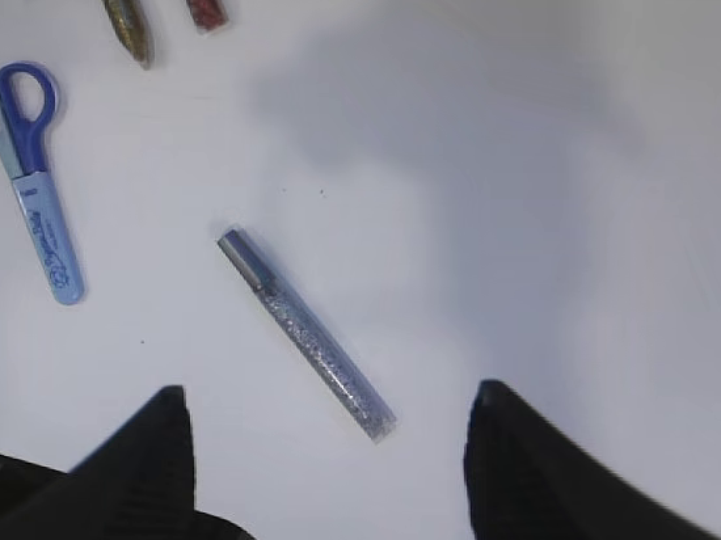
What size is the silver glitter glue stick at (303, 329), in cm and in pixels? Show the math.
True size ≈ 12.9 cm
Opposite edges: (227, 233), (387, 434)
Apparent size = √((387 - 227)² + (434 - 233)²) = 257 px
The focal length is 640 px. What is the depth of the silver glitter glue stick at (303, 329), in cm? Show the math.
Depth = focal length × true size / apparent size = 640 × 12.9 / 257 = 32.1 cm
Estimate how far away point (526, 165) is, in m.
0.314
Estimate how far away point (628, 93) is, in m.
0.307
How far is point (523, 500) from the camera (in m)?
0.091
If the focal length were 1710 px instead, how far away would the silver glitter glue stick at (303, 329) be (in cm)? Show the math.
Depth = focal length × true size / apparent size = 1710 × 12.9 / 257 = 85.8 cm
